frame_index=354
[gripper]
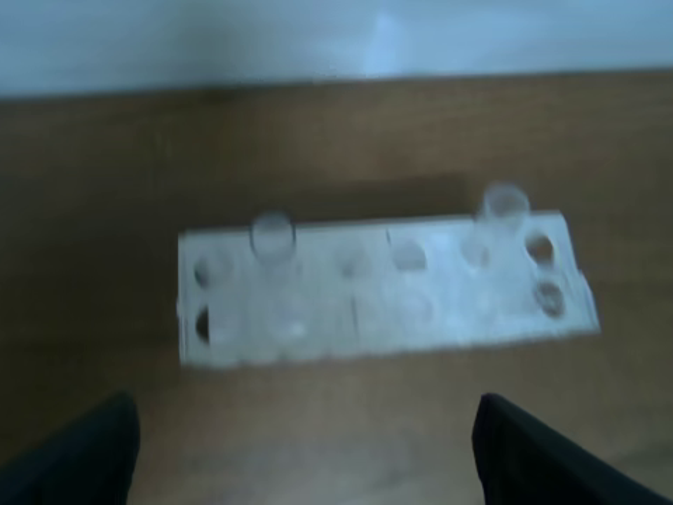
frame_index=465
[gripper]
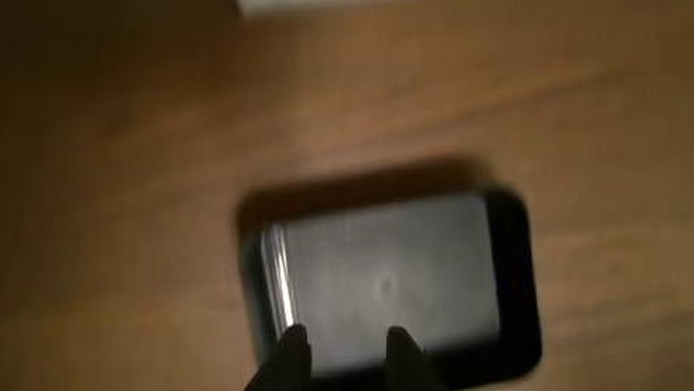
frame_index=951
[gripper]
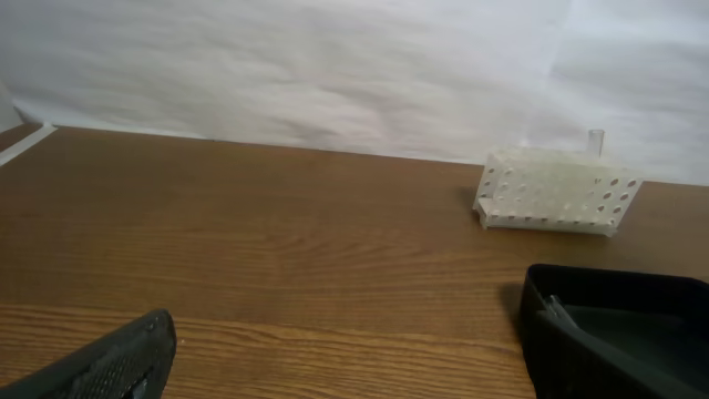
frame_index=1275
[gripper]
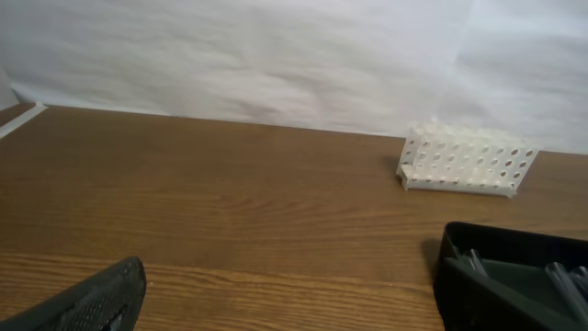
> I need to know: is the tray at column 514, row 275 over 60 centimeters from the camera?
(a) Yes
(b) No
(b)
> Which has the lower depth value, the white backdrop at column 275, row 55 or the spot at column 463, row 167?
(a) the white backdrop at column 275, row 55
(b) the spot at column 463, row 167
(b)
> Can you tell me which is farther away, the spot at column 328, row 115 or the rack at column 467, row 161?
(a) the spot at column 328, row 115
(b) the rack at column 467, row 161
(a)
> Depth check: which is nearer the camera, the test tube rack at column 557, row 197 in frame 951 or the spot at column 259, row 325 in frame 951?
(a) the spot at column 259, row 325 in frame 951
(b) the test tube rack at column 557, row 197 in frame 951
(a)
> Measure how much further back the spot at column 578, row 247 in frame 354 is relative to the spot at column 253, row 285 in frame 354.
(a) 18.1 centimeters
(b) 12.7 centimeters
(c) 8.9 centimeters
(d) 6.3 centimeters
(b)
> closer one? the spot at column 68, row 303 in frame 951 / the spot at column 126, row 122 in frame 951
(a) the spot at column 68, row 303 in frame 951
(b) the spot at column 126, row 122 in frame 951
(a)
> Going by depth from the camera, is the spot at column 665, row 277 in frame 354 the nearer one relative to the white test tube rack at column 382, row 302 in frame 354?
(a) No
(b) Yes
(a)
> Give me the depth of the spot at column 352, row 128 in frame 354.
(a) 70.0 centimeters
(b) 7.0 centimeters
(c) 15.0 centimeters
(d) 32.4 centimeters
(d)
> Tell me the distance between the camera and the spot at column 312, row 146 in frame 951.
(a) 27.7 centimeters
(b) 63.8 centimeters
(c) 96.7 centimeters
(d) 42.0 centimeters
(b)
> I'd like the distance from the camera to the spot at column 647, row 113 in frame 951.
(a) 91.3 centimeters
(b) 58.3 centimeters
(b)
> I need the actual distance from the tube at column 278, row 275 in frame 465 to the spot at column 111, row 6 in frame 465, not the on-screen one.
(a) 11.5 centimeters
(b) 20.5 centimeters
(b)
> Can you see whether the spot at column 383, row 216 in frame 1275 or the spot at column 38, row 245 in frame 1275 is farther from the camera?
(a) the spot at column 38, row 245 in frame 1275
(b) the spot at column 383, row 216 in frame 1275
(b)
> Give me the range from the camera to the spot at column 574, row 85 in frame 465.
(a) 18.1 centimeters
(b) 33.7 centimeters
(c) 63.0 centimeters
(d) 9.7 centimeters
(b)
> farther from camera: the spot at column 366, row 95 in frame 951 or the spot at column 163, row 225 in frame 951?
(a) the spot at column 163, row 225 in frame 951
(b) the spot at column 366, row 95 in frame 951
(b)
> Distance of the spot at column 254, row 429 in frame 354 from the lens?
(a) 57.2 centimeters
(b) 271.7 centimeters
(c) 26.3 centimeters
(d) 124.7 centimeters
(c)
